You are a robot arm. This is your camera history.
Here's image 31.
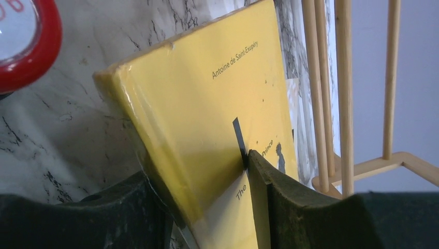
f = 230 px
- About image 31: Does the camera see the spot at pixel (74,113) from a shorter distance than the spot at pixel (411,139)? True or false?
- true
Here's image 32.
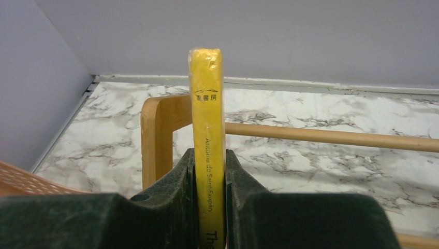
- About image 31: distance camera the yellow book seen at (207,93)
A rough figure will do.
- about 4 inches
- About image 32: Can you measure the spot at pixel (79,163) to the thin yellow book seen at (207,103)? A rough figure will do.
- about 17 inches
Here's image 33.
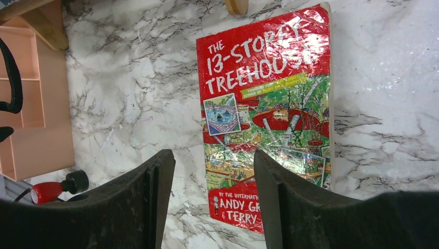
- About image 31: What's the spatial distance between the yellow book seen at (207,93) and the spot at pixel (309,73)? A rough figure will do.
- about 10 inches
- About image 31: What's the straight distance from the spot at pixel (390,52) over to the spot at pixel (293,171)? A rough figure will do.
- about 11 inches
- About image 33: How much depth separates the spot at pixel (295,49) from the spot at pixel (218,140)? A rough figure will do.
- about 2 inches
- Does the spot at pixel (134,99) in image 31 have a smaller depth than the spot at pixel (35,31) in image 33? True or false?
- true
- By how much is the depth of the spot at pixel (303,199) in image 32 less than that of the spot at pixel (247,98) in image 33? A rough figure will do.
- 7 inches
